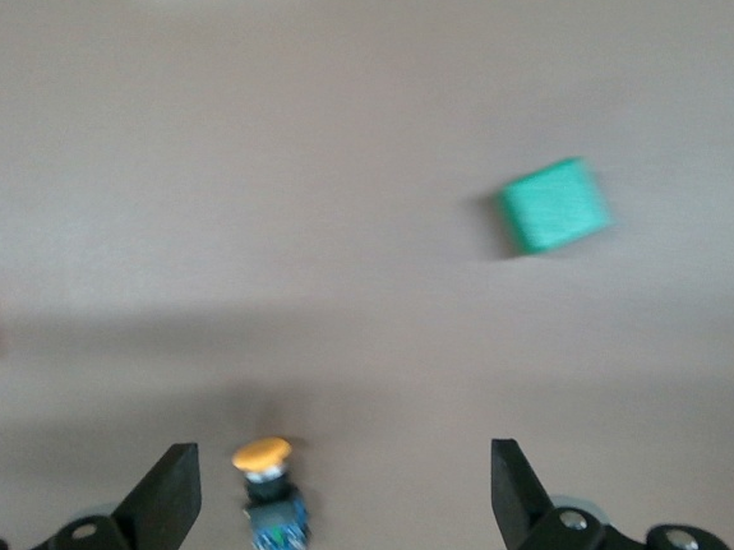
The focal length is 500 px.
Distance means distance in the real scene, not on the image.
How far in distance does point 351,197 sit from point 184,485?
0.857ft

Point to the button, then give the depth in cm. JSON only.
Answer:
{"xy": [271, 498], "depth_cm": 35.4}

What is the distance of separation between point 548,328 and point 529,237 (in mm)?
81

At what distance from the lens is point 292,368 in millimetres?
374

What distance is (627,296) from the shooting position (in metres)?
0.352

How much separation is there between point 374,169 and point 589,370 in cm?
21.6

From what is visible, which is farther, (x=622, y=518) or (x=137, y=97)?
(x=137, y=97)

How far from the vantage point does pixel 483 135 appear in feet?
1.182

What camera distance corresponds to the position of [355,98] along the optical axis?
369 millimetres

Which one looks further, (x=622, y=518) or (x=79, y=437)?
(x=79, y=437)

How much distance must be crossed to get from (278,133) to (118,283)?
0.560 ft

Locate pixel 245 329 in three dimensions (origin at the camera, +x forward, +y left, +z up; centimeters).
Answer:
(37.7, 9.2, -4.1)

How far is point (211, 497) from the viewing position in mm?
380

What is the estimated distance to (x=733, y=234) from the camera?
0.345m

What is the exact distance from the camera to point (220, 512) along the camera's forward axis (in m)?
0.379

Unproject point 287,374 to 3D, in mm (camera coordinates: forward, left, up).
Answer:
(374, 59, -75)

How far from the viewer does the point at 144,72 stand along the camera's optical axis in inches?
15.09
